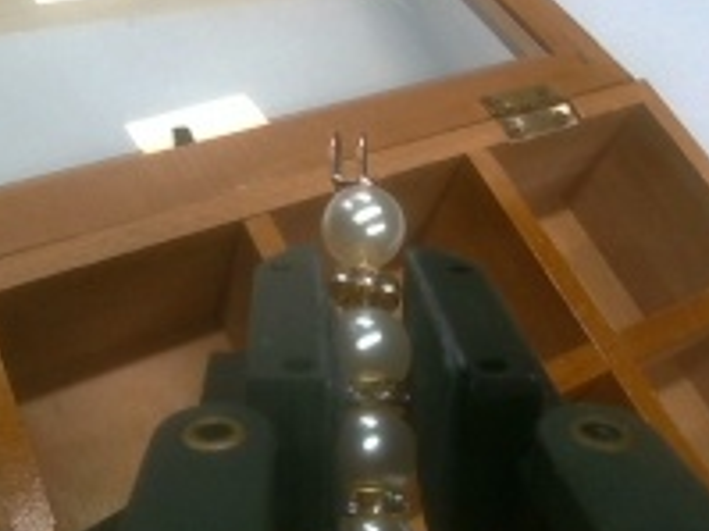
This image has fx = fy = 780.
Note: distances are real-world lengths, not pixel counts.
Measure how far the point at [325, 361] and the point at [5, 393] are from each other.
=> ~3.4 inches
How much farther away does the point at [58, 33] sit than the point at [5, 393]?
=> ~4.1 inches
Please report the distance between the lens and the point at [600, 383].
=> ~7.1 inches
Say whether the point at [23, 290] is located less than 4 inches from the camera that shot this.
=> no
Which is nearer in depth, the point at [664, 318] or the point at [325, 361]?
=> the point at [325, 361]
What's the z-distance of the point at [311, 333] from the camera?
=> ~3.4 inches
